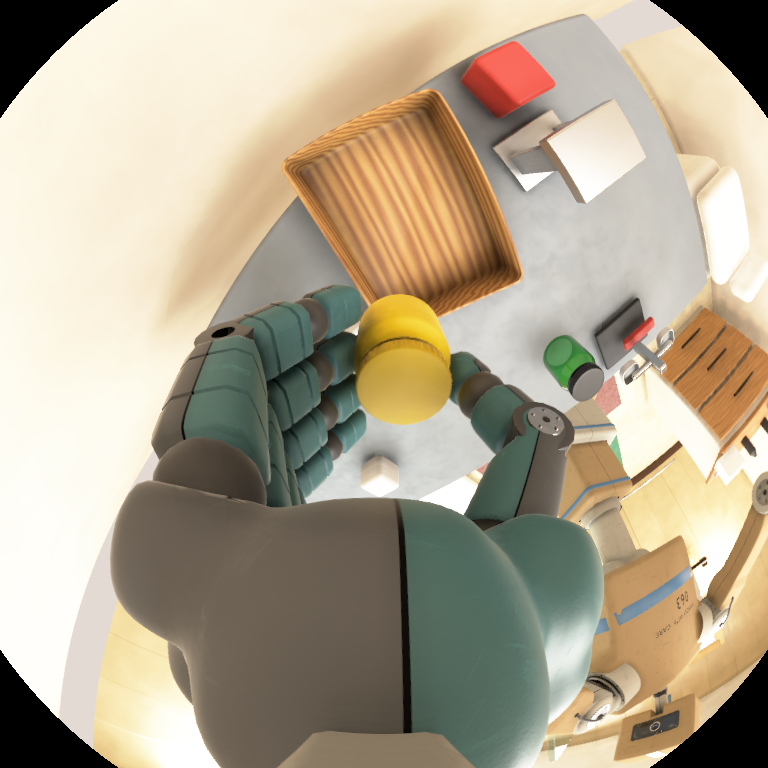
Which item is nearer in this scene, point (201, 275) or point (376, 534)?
point (376, 534)

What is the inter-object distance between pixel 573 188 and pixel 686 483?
11.256 feet

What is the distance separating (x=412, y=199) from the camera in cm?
23.9

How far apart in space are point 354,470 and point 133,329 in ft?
1.618

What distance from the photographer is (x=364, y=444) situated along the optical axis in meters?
0.443

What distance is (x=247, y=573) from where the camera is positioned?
0.081ft

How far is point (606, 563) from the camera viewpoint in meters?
0.428

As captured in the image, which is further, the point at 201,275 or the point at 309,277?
the point at 201,275

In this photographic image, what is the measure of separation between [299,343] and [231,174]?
0.419 m

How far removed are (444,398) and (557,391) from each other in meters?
0.344

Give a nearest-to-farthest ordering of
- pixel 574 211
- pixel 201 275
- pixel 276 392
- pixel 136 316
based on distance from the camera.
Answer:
pixel 276 392 < pixel 574 211 < pixel 136 316 < pixel 201 275

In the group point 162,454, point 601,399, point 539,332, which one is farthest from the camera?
point 601,399

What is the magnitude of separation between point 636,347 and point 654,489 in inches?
123.02

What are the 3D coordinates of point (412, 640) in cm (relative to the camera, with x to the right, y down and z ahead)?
(0.3, 2.3, 1.8)

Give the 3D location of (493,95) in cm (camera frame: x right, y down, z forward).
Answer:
(9.9, -26.2, 14.4)

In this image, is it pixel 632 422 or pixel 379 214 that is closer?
pixel 379 214

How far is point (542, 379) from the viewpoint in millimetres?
370

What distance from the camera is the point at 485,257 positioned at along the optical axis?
0.272 m

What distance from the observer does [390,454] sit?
0.458 m

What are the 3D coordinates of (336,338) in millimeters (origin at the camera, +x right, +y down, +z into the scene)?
(-26, -25, 152)

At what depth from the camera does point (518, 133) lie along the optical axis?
182mm

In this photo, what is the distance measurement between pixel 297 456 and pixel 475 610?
4.99 inches

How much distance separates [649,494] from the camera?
6.016 feet
